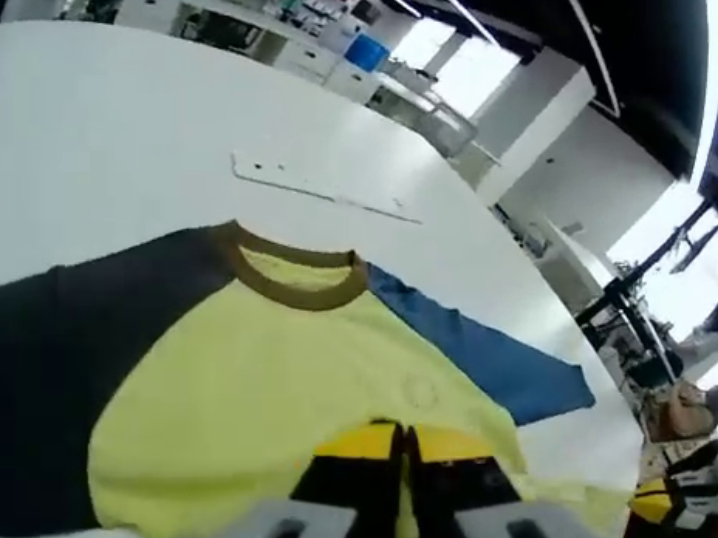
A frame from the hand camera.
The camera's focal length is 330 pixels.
Compare the depth of the spot at (291, 285) and the spot at (497, 163); which is closer to the camera?

The spot at (291, 285).

Which of these two is further from the camera: the spot at (590, 129), the spot at (590, 82)?

The spot at (590, 129).

Tell me how far it is between the spot at (582, 85) and the spot at (497, 163).

About 1.90 m.

What's the distance from my viewpoint to the spot at (582, 85)?

About 3.14 m.

Estimate, in the real 3D scene, the distance from the spot at (480, 319) to the spot at (590, 82).

About 4.84 m.

